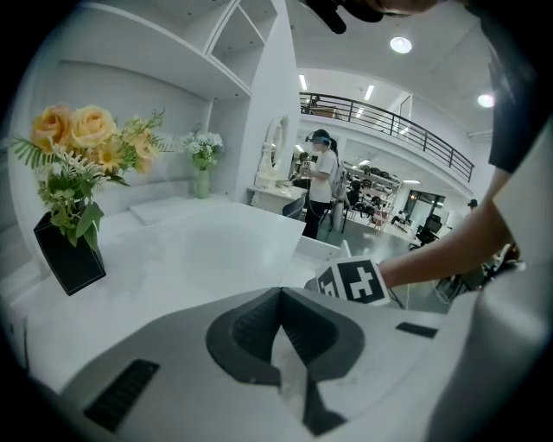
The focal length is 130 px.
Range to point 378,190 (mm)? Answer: Maybe 3374 mm.
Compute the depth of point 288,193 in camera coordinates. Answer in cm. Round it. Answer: Point 288,193 sits about 122 cm away.
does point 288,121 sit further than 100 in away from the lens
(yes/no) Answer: No
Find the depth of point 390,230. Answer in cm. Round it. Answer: 351 cm, roughly.
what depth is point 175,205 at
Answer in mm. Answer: Looks like 438 mm.
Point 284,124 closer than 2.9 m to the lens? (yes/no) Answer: Yes
